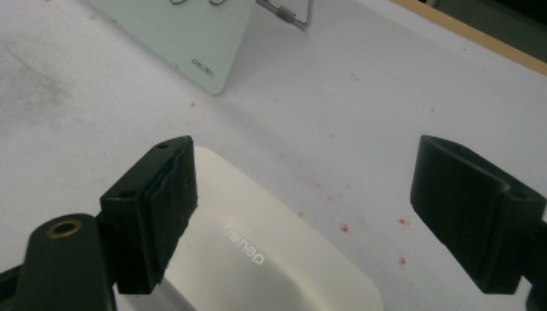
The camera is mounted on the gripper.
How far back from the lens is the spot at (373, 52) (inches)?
It's roughly 12.6 inches from the lens.
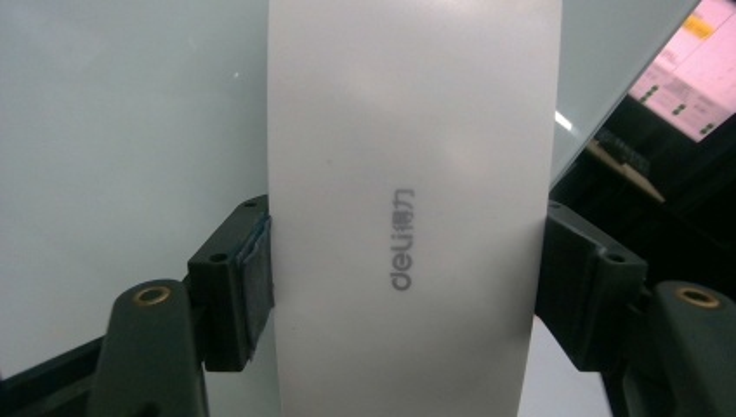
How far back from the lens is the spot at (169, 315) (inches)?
It's roughly 2.5 inches from the lens.
